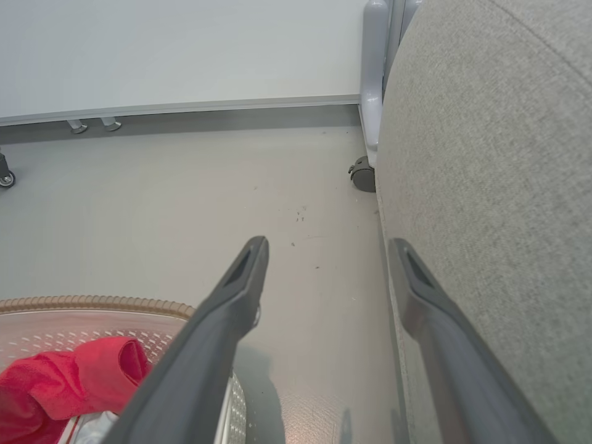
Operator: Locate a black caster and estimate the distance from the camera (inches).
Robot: (361, 175), 19.9 inches
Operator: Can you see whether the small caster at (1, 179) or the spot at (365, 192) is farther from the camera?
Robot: The small caster at (1, 179).
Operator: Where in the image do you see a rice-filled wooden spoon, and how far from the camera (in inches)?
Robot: Not in frame.
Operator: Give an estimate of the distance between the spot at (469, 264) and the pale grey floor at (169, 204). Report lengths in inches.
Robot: 20.6 inches.
